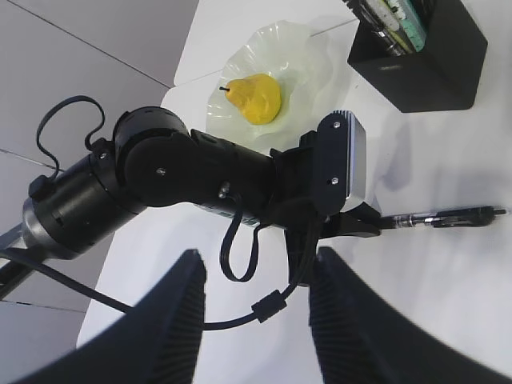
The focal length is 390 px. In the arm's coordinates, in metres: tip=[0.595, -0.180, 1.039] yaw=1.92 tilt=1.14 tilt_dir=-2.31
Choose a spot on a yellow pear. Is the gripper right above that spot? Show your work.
Yellow pear: at (254, 98)
Spot straight below the gripper: (506, 335)
Error right in the picture: about -0.210 m
Error up in the picture: about 0.329 m
Picture right, in the arm's axes = (cos(yaw), sin(yaw)) = (cos(1.92), sin(1.92)) = (-0.342, 0.940)
Picture up, in the arm's axes = (-sin(yaw), cos(yaw)) = (-0.940, -0.342)
Move = error right * picture right + error up * picture up = -0.210 * (-0.342, 0.940) + 0.329 * (-0.940, -0.342) = (-0.237, -0.310) m
Goal = tip + move = (0.595, -0.180) + (-0.237, -0.310) = (0.358, -0.490) m
Length of the move = sqrt((-0.237)^2 + (-0.310)^2) = 0.390 m
Lined up (within 0.02 m)? 0.390 >= 0.02, so no
